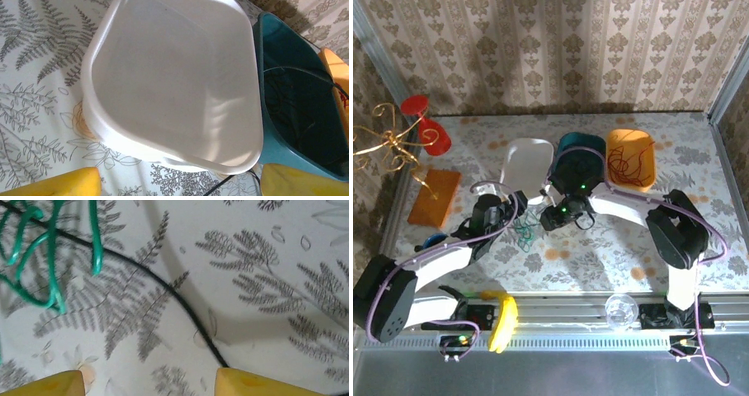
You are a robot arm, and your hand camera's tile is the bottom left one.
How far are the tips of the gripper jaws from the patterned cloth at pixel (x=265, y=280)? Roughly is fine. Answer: I estimate 6 centimeters.
